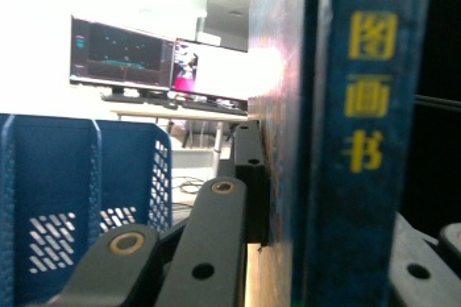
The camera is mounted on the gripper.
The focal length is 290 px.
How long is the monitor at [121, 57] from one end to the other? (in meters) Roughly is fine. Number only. 0.60
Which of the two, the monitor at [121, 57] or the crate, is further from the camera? monitor
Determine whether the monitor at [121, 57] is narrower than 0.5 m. Yep.
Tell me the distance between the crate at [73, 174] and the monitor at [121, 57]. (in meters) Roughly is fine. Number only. 1.56
